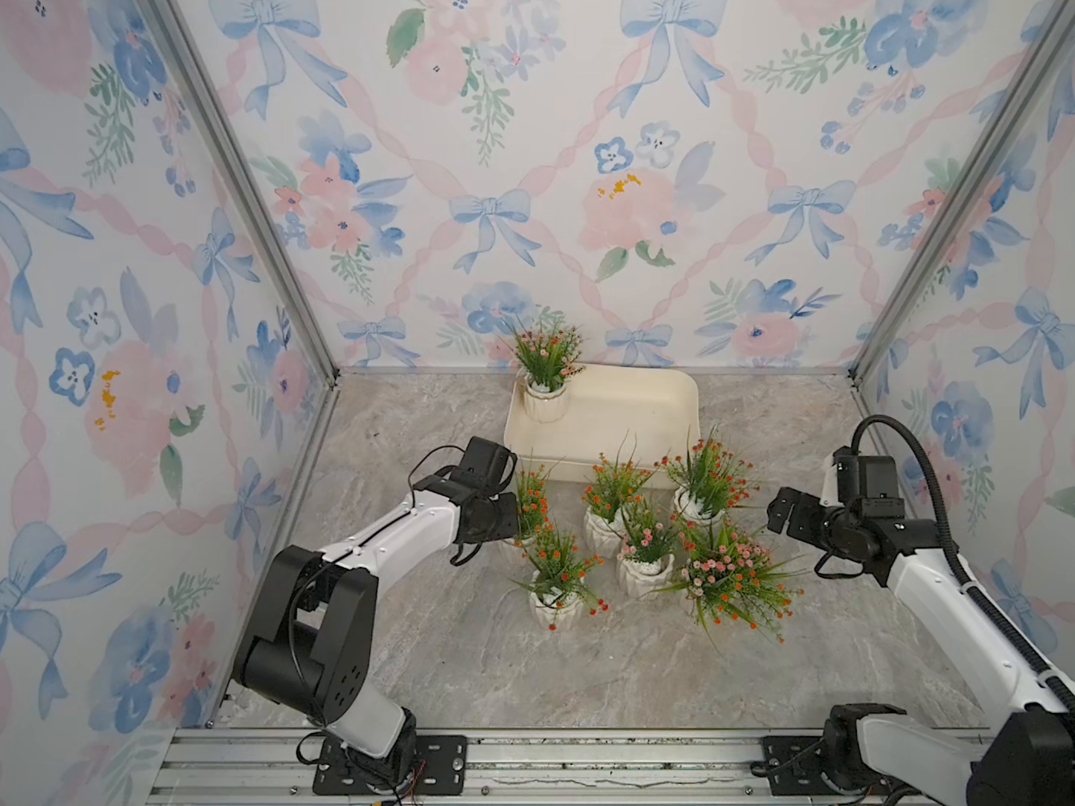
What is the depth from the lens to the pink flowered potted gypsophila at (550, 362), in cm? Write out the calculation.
Real size ≈ 11.9 cm
Edge pixels: (520, 367), (580, 358)
Size in pixels = √((580 - 520)² + (367 - 358)²) = 61 px
Focal length ≈ 560 px
Distance from the camera = focal length · real size / size in pixels = 560 · 11.9 / 61 = 109.2 cm
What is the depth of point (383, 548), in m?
0.52
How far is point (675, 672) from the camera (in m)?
0.84
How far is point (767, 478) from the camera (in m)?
1.06
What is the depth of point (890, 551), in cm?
58.4
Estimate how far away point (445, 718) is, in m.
0.80
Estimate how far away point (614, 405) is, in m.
1.15
